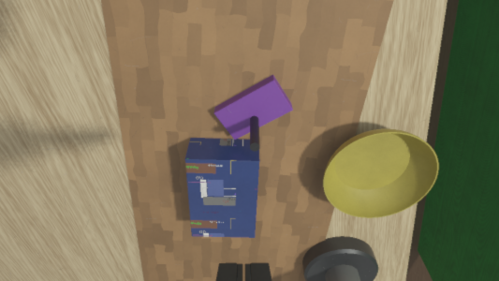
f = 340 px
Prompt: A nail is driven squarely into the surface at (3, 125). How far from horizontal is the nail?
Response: 90 deg.

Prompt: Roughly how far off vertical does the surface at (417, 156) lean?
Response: 41 deg.

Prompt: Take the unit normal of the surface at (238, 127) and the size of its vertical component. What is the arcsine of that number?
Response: 90 deg.

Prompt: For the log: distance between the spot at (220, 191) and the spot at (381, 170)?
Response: 0.16 m.

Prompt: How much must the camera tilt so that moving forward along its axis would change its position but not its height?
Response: 55 deg.

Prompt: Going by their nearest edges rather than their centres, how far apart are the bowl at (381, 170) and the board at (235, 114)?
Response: 0.05 m.

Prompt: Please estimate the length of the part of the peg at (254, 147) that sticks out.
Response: 0.04 m.

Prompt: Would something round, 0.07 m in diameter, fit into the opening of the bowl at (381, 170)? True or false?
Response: True.

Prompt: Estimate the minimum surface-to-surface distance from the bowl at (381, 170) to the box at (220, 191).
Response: 0.06 m.

